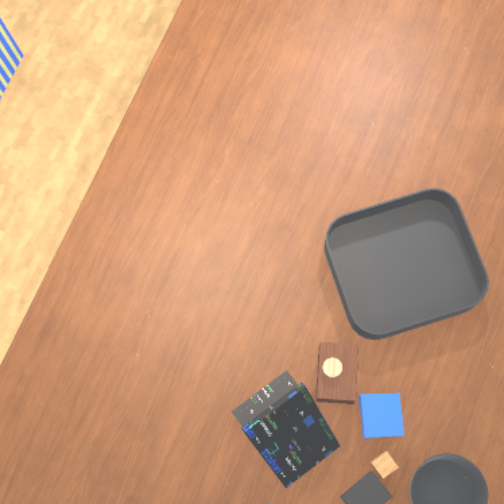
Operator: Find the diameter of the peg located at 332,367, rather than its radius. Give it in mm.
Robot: 30 mm
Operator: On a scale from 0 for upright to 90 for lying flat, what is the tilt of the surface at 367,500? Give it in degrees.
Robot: 90°
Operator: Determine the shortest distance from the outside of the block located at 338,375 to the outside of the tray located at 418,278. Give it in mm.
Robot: 25 mm
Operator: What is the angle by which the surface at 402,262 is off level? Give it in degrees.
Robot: 0°
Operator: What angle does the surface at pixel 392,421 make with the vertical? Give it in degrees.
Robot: 65°
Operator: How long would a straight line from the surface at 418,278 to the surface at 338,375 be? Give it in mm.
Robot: 226 mm
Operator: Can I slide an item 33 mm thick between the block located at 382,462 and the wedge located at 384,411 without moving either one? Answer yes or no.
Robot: No
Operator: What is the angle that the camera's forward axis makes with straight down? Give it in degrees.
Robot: 18°
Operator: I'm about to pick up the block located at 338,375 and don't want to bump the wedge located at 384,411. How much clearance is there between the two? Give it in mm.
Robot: 8 mm
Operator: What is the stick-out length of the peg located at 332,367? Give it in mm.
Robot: 11 mm
